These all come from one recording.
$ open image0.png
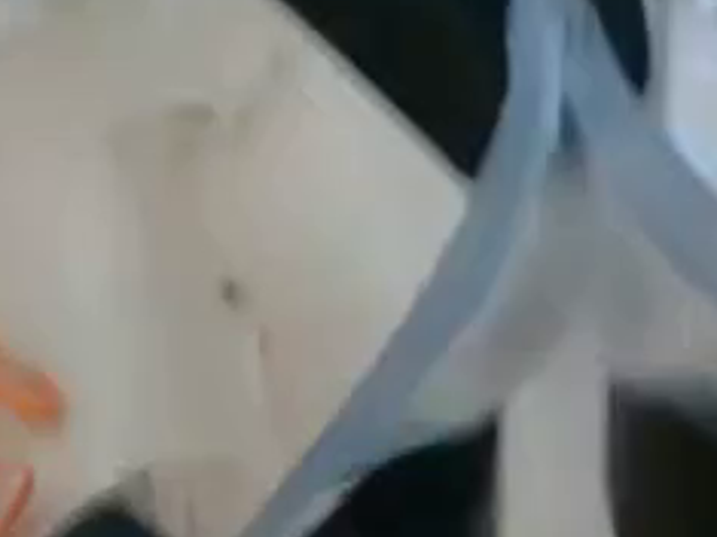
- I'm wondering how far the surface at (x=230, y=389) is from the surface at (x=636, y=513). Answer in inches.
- That's roughly 8.0 in.
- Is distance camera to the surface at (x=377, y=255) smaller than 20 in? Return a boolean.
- true
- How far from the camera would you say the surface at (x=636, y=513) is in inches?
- Somewhere near 3.7 in.
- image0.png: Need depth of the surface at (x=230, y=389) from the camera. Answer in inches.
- That's 11.2 in.
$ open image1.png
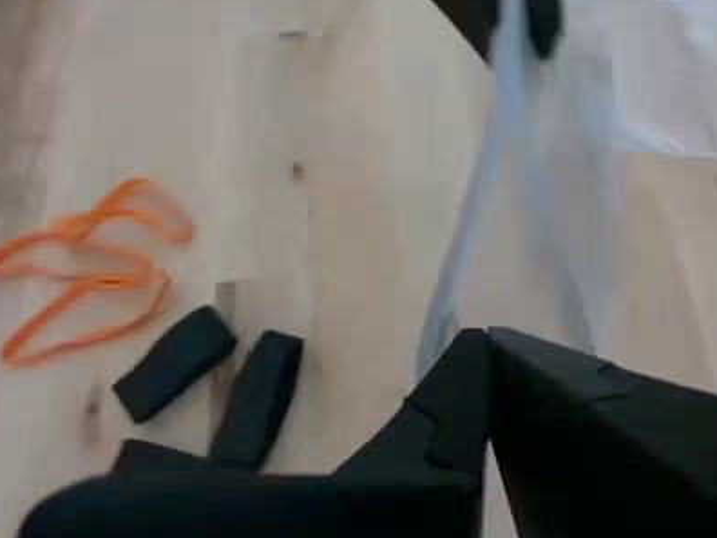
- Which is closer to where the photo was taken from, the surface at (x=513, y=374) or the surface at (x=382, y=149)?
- It looks like the surface at (x=513, y=374) is nearer.
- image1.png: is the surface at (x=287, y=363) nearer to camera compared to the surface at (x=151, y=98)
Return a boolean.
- true
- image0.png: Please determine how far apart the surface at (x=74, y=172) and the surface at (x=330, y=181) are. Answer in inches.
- They're about 3.6 in apart.
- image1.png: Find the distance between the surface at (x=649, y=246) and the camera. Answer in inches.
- 10.4 in, roughly.
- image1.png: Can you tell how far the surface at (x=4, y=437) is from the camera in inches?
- 10.5 in from the camera.
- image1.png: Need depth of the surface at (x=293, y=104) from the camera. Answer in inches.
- Close to 12.7 in.
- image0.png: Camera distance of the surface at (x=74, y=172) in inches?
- Close to 14.0 in.
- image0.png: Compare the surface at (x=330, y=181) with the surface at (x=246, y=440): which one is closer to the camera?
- That's the surface at (x=246, y=440).
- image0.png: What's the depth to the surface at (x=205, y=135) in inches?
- Looks like 14.4 in.
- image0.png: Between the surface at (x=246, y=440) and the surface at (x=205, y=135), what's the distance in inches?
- ~5.3 in
